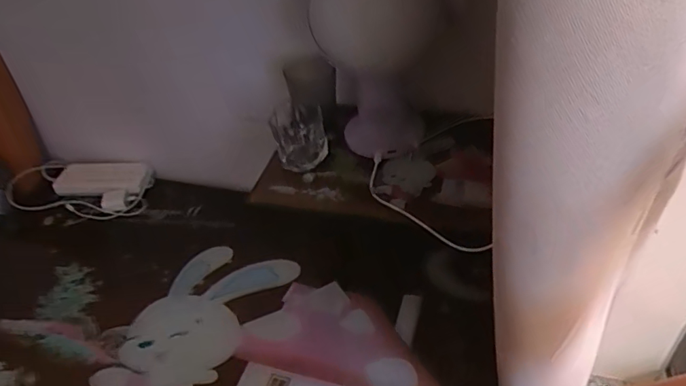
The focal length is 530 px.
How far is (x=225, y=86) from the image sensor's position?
2.708ft

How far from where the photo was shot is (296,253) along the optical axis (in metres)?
0.854

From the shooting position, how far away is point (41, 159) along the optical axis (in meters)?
1.107

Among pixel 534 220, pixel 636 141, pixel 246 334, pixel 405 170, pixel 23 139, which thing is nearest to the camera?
pixel 636 141

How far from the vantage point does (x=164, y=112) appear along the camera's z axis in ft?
3.090

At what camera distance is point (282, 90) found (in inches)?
30.93

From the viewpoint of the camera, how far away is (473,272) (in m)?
0.804

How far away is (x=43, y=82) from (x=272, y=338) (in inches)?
24.80

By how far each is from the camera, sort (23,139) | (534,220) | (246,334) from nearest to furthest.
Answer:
(534,220) < (246,334) < (23,139)

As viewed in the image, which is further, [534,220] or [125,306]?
[125,306]

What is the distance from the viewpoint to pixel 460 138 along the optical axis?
2.498 feet

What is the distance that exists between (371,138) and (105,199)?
0.549 m

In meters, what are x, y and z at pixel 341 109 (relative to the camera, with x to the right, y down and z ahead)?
(-0.003, -0.136, 0.860)

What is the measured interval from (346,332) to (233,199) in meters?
0.348

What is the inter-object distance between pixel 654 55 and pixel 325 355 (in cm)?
61.5

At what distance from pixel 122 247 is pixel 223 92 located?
35.9 cm

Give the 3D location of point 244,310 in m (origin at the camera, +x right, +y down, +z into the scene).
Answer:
(-0.152, 0.183, 0.819)

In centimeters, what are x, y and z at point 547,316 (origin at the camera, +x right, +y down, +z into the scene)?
(15.8, 9.5, 40.8)

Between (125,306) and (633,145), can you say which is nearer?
(633,145)

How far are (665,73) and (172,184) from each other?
0.908 metres

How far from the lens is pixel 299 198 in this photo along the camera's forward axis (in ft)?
2.287

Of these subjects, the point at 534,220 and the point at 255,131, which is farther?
the point at 255,131

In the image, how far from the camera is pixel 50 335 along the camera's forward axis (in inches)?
32.17
